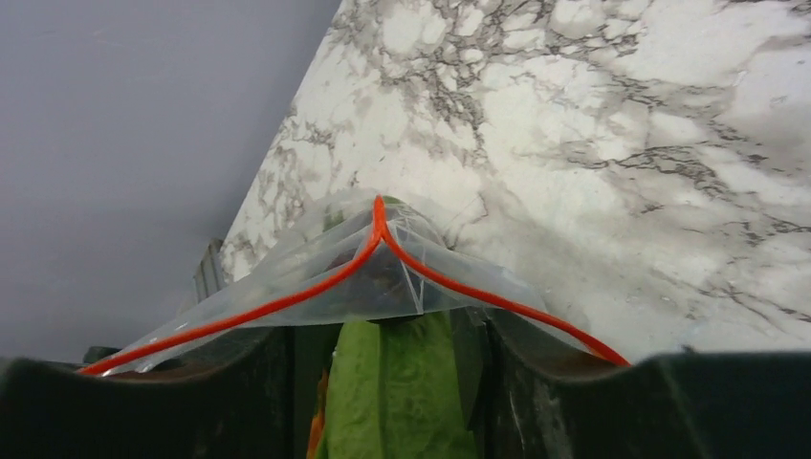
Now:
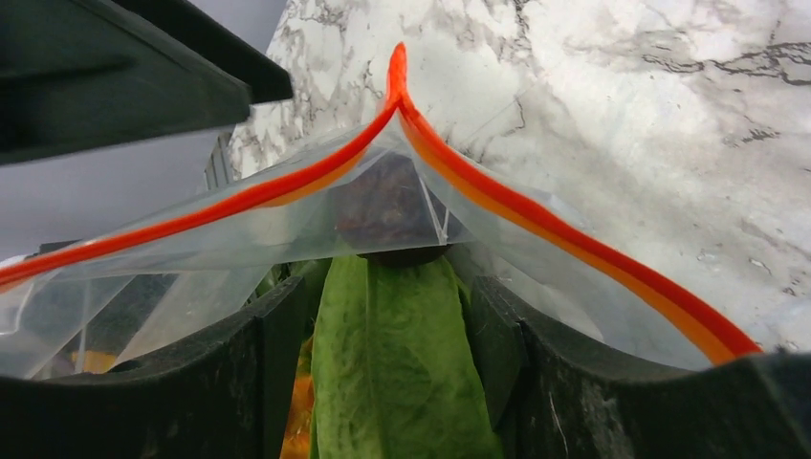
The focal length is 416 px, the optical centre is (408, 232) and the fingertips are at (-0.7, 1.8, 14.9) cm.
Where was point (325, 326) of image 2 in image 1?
[339, 375]
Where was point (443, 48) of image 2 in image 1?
[418, 159]
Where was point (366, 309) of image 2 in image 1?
[377, 363]
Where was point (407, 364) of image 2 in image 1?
[410, 415]
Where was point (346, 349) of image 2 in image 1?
[358, 398]
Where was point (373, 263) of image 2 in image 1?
[382, 324]
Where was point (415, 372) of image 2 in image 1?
[417, 423]
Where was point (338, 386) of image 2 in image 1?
[349, 431]
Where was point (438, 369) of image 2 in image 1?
[434, 415]
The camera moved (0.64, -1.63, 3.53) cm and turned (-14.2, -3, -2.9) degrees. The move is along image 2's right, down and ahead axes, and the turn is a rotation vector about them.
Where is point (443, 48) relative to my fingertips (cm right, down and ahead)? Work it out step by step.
Match in image 1: (418, 159)
Lens distortion: small
Without the rotation = (418, 159) rotated by (14.2, 3, 2.9) degrees = (448, 46)
Parallax in x = 448 - 443 = 5 px, too small to triangulate
Depth: about 23.5 cm
Right of the camera = (x - centre x) * depth / focal length = (443 - 408) * 23.5 / 416 = 2.0 cm
Down from the camera = (y - centre y) * depth / focal length = (48 - 232) * 23.5 / 416 = -10.4 cm
Offset = (right, down, depth) - fingertips = (2.0, -10.4, 23.5) - (-0.7, 1.8, 14.9) = (2.7, -12.2, 8.6) cm
If I closed now, would that point be between the fingertips? no
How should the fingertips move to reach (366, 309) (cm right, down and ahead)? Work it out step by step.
Match in image 1: (377, 363)
Lens distortion: small
Without the rotation = (377, 363) rotated by (14.2, 3, 2.9) degrees = (396, 255)
Parallax in y = 255 - 309 = -54 px
Pixels from centre = 255 - 232 = 23 px
Depth = (focal length * move down - pixels from centre * move ahead) / parallax = (416 * (-1.63) - 23 * 3.53) / (-54) = (-678.08 - 81.19) / (-54) = -759.27 / (-54) = 14.1 cm
Right of the camera = (x - centre x) * depth / focal length = (366 - 408) * 14.1 / 416 = -1.4 cm
Down from the camera = (y - centre y) * depth / focal length = (309 - 232) * 14.1 / 416 = 2.6 cm
Offset = (right, down, depth) - fingertips = (-1.4, 2.6, 14.1) - (-0.7, 1.8, 14.9) = (-0.7, 0.8, -0.8) cm
If I closed now, would that point be between the fingertips? yes
